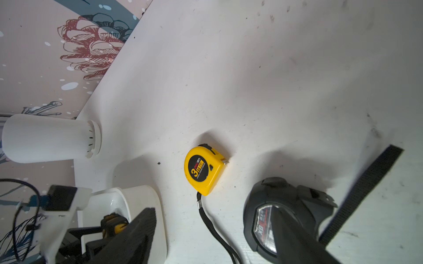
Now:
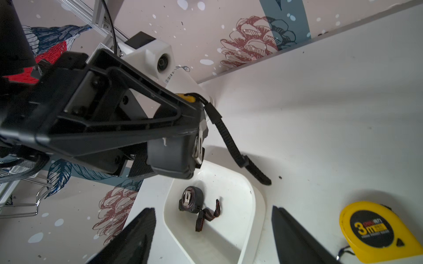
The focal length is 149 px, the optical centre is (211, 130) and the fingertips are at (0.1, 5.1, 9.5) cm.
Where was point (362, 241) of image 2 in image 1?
[198, 181]
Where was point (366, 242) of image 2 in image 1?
[199, 180]
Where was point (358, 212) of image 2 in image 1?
[190, 160]
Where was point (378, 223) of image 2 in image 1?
[199, 162]
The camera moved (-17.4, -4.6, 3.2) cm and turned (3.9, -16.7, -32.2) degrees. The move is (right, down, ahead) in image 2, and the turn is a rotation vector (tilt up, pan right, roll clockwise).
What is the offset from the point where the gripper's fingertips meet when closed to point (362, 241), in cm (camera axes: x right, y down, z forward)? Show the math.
Match in image 1: (198, 181)
Lens distortion: small
Corrected for the turn = (198, 181) rotated by (-3.9, 16.7, 32.2) degrees = (211, 188)
Parallax in x = 211 − 362 = -151 px
Pixels from centre = 211 − 211 = 0 px
Depth = (focal length × move right − pixels from centre × move ahead) ÷ parallax = (149 × (-17.4) − 0 × 3.2) ÷ (-151) = (-2592.6 − 0) ÷ (-151) = -2592.6 ÷ (-151) = 17.2 cm
Right of the camera ≈ 17.5 cm
Down from the camera ≈ 12.1 cm
From the fingertips = (right, down, depth) − fingertips = (17.5, 12.1, 17.2) − (0.1, 5.1, 9.5) = (17.4, 7.0, 7.7) cm
Between the fingers? no
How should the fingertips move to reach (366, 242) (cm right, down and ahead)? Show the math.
Match in image 1: (199, 180)
Lens distortion: small
Corrected for the turn = (199, 180) rotated by (-3.9, 16.7, 32.2) degrees = (212, 188)
Parallax in x = 212 − 366 = -154 px
Pixels from centre = 212 − 211 = 1 px
Depth = (focal length × move right − pixels from centre × move ahead) ÷ parallax = (149 × (-17.4) − 1 × 3.2) ÷ (-154) = (-2592.6 − 3.2) ÷ (-154) = -2595.8 ÷ (-154) = 16.9 cm
Right of the camera ≈ 17.6 cm
Down from the camera ≈ 12.0 cm
From the fingertips = (right, down, depth) − fingertips = (17.6, 12.0, 16.9) − (0.1, 5.1, 9.5) = (17.5, 6.9, 7.4) cm
Between the fingers? no
